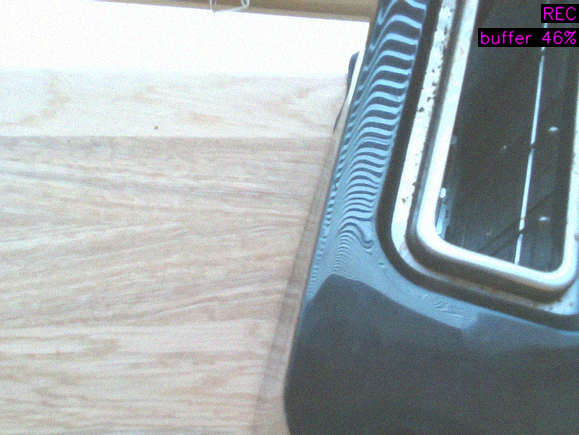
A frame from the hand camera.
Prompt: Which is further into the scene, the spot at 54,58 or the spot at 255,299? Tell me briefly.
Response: My answer is the spot at 54,58.

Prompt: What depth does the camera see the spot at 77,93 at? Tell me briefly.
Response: About 11.8 inches.

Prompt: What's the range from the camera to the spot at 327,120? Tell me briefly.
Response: Roughly 12.2 inches.

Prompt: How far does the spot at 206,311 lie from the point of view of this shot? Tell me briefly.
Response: Approximately 10.3 inches.

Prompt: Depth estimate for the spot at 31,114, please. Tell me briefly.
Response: Estimated at 11.5 inches.

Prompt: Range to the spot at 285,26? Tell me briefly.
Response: The spot at 285,26 sits about 13.1 inches away.

